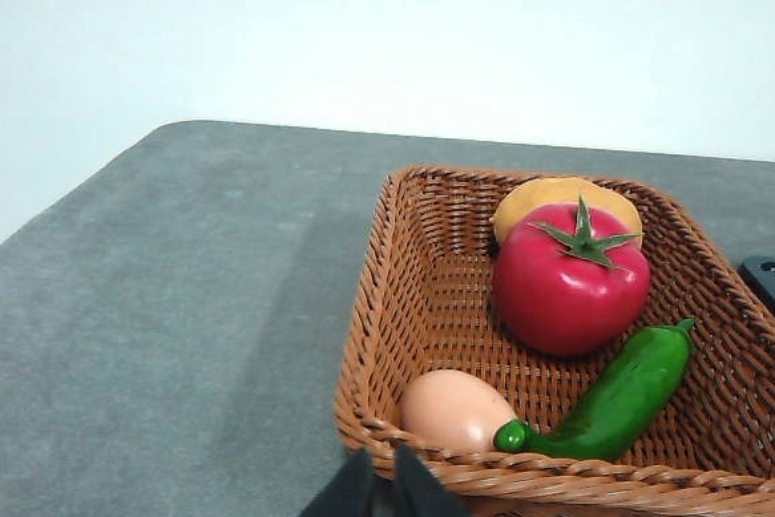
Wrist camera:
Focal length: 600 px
To carry something from the tomato at <569, 282> over to the egg at <451, 408>, which direction in the camera image does the arm travel, left or right? Format: JSON Answer: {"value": "left"}
Suppose the image is rotated 180 degrees. Which of the tomato at <569, 282> or the egg at <451, 408> would end up nearer the top edge? Format: JSON Answer: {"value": "the egg"}
Tapping the egg at <451, 408> on its left side as the camera sees it: will that move the egg at <451, 408> away from the tomato at <569, 282>? Format: JSON Answer: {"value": "no"}
Suppose the arm on whichever side of the frame is closer handles the green pepper at <634, 386>. Is that the right-side arm? Format: JSON Answer: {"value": "yes"}
Sweeping your gaze down the frame from its upper edge, which would you notice first, the green pepper at <634, 386> or the tomato at <569, 282>? Format: JSON Answer: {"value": "the tomato"}
